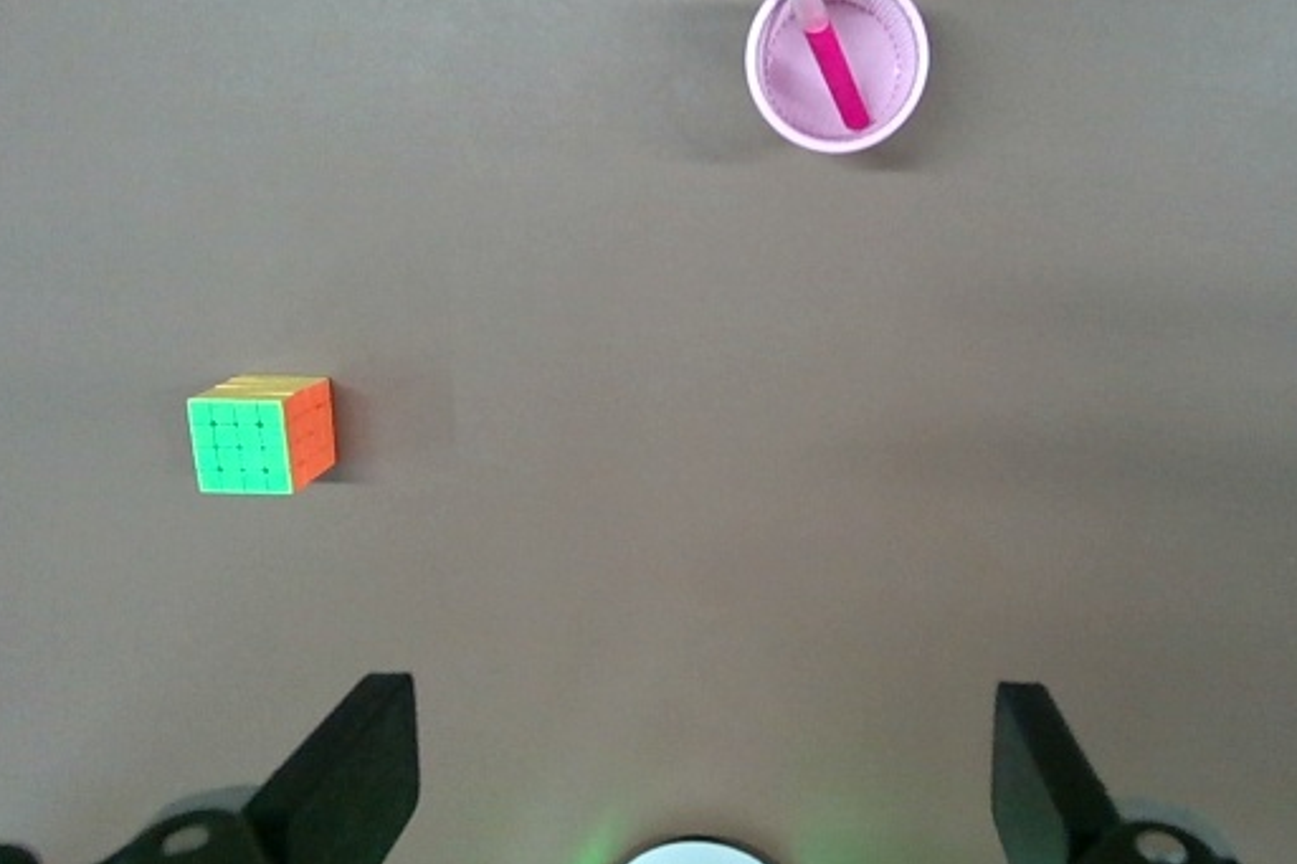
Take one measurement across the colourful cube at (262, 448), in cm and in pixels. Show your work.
True span ≈ 7.4 cm
Edges: (262, 376), (262, 492)
Span in pixels = 492 − 376 = 116 px
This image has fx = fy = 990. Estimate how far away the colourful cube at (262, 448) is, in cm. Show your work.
Depth = focal length × true span ÷ span in pixels = 990 × 7.4 ÷ 116 = 63.2 cm
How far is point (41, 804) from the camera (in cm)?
72.6
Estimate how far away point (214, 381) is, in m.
0.640
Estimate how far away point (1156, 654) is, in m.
0.658
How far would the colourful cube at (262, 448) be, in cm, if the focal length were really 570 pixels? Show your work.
Depth = focal length × true span ÷ span in pixels = 570 × 7.4 ÷ 116 = 36.4 cm
